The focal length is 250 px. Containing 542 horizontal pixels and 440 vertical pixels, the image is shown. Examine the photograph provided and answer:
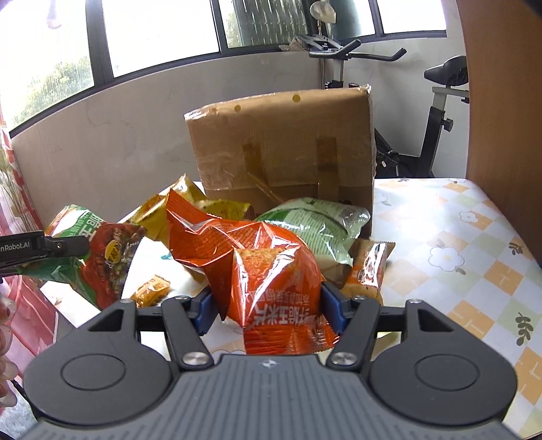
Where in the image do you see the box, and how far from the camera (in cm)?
(284,145), 34.4 cm

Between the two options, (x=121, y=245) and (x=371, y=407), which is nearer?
(x=371, y=407)

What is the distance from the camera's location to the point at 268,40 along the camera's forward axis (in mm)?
1443

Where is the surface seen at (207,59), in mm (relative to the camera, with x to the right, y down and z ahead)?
(-377, -991, 1257)

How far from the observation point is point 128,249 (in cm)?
23.1

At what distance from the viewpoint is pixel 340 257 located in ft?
0.710

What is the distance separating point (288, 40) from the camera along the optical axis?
4.885 feet

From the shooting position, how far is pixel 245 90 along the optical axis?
4.327 feet

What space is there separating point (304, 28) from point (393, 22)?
745 mm

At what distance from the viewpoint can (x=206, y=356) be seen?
5.8cm

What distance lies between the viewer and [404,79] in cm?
104.4

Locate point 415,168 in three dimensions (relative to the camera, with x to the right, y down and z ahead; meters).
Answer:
(0.649, -0.247, 0.985)

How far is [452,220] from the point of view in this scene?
0.366 m

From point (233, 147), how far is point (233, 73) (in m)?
1.148

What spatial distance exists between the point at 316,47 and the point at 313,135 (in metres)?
1.066

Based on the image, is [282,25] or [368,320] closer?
[368,320]

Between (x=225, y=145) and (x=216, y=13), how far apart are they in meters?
1.477

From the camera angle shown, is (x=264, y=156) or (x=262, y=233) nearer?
(x=262, y=233)
